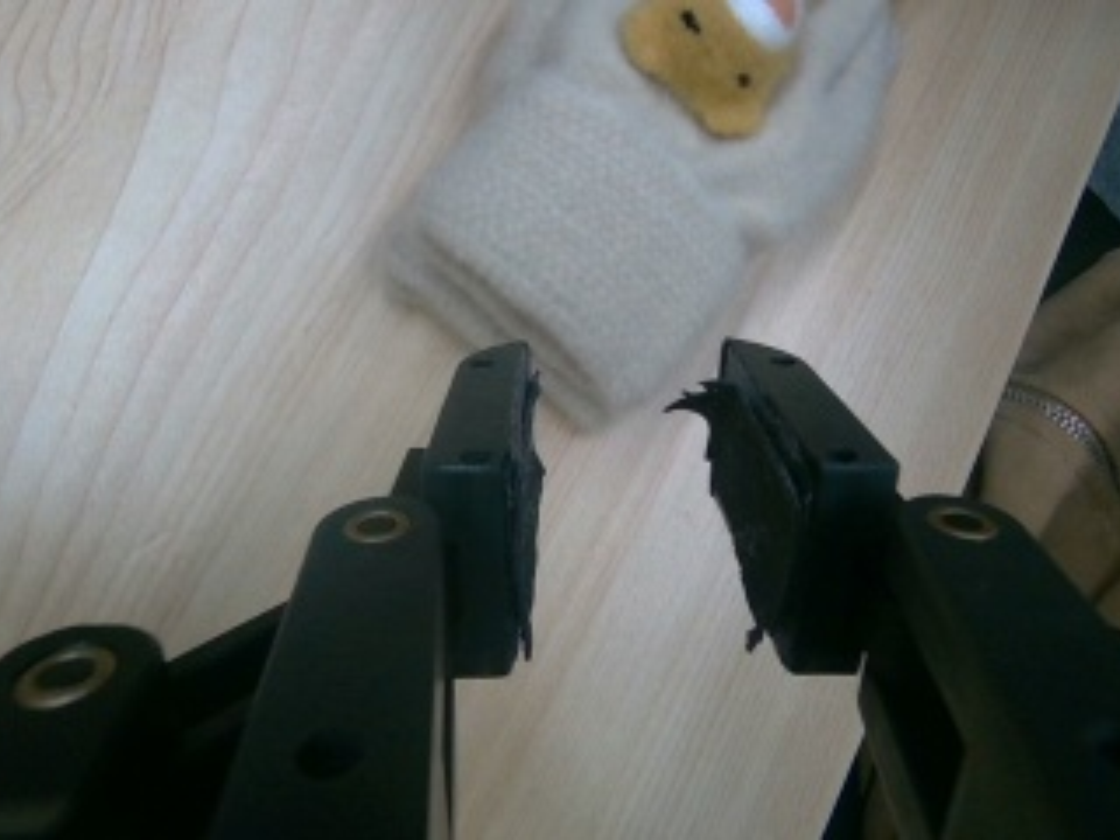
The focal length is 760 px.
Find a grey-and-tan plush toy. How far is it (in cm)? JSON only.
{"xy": [628, 173], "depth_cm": 17.3}
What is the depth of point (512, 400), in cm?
9.5
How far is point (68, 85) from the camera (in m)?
0.195
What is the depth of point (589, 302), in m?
0.172
